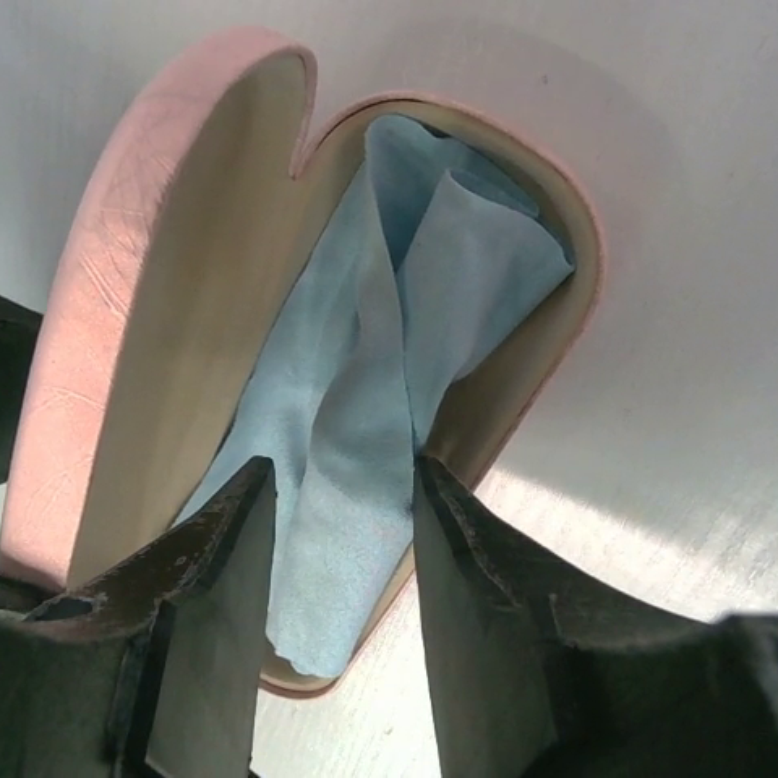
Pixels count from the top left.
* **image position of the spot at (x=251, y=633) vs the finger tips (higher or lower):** Lower.
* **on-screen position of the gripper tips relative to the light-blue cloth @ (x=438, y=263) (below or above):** Below.
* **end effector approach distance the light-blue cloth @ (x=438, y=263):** 19 mm.
